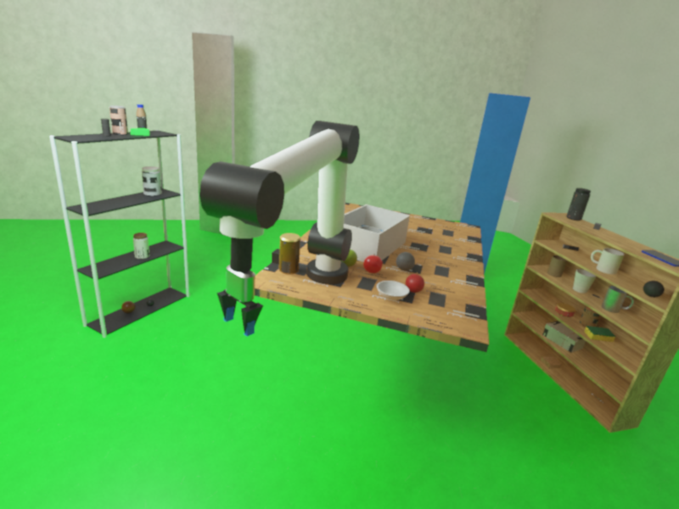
How far away does the bowl @ (392, 290) sit from the point where this was shot? -> Somewhere near 128 centimetres.
What is the depth value of the can @ (289, 254)? -> Maybe 129 centimetres.
Judge whether the ball @ (405, 261) lies more than 71 centimetres away from the camera. -> yep
